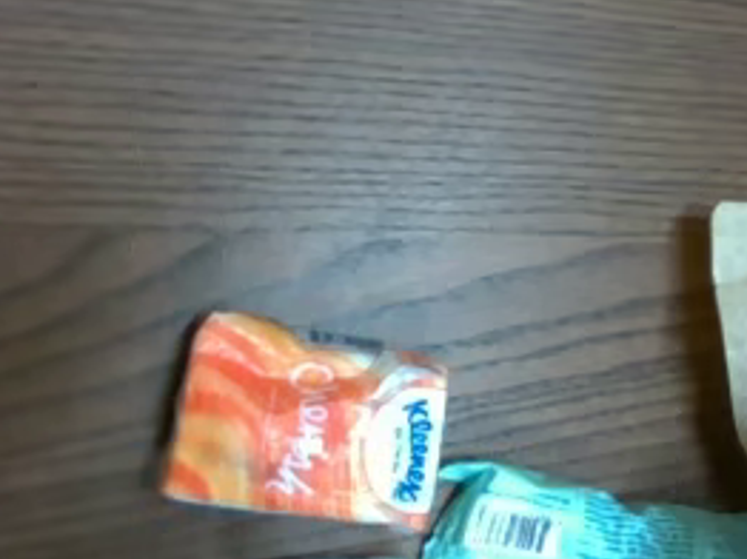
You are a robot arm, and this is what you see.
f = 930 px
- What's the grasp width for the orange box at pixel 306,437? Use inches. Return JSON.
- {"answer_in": 2.0}
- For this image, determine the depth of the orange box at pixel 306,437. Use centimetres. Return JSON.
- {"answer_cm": 25.7}
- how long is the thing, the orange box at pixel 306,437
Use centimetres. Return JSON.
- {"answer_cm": 7.3}
